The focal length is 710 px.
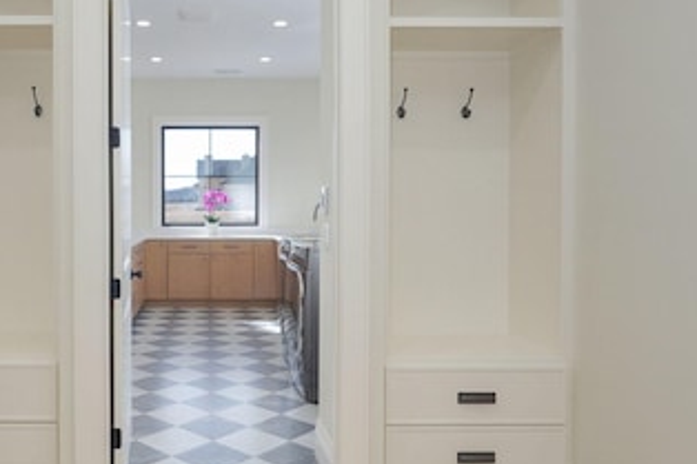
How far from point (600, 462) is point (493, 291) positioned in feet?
2.86

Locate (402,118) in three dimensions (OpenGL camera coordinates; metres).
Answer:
(0.23, 0.52, -3.29)

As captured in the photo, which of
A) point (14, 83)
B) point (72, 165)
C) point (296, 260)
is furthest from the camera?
point (296, 260)

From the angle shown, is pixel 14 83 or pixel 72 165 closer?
pixel 72 165

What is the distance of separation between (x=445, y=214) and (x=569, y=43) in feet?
2.91

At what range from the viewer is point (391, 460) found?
2.76 metres

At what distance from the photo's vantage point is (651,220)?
8.14 feet

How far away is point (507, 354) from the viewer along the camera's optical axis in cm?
301

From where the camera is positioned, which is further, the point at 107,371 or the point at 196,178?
the point at 196,178

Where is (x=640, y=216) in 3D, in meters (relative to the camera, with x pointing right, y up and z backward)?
(0.92, 0.06, -2.53)

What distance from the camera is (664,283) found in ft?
7.97

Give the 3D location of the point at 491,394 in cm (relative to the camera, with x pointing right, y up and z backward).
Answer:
(51, -60, -284)

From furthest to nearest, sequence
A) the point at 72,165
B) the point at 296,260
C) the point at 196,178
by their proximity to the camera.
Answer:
the point at 196,178, the point at 296,260, the point at 72,165

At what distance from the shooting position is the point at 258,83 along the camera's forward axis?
8.67m

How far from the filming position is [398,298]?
333 centimetres

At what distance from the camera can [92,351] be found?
96.7 inches

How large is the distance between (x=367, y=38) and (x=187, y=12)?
3.30 meters

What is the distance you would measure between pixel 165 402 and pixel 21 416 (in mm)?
1785

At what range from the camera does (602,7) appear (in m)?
2.72

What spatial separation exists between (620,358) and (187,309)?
5724 mm

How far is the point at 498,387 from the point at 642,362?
0.52m

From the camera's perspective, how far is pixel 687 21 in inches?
90.7

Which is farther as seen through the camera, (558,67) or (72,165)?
(558,67)
